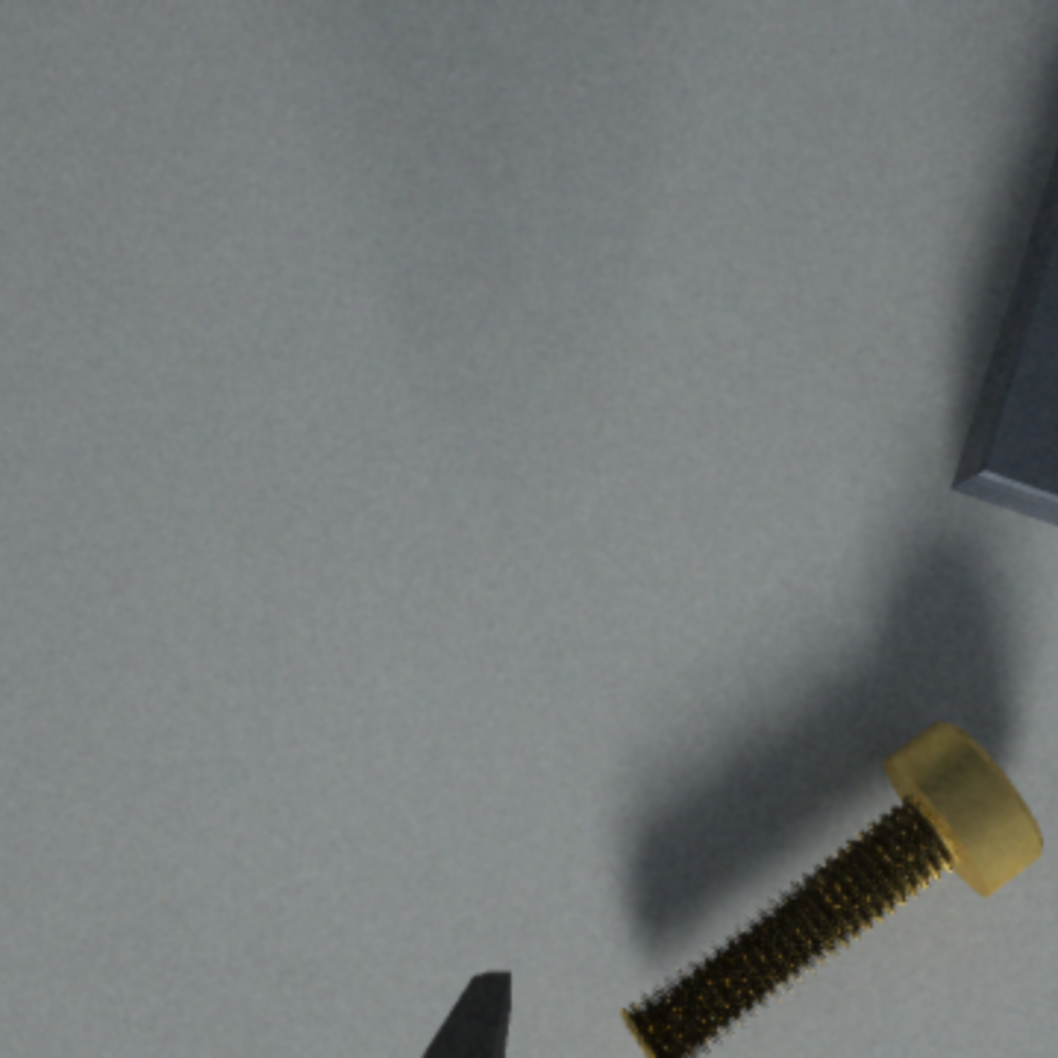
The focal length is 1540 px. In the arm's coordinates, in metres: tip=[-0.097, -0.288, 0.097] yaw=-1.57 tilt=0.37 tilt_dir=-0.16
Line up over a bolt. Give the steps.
Bolt: at (856, 886)
Where the gripper would land: (797, 942)
Error right in the image ≈ 0.008 m
Error up in the image ≈ 0.007 m
Image right, in the arm's axes = (cos(yaw), sin(yaw)) = (cos(-1.57), sin(-1.57)) = (0.001, -1.000)
Image up, in the arm's axes = (-sin(yaw), cos(yaw)) = (1.000, 0.001)
Move = error right × image right + error up × image up = 0.008 × (0.001, -1.000) + 0.007 × (1.000, 0.001) = (0.007, -0.008) m
New position = tip + move = (-0.097, -0.288) + (0.007, -0.008) = (-0.090, -0.296) m
Length of the move = √(0.007² + (-0.008)²) = 0.011 m
Already lined up (within 0.02 m)? 0.011 < 0.02, so yes
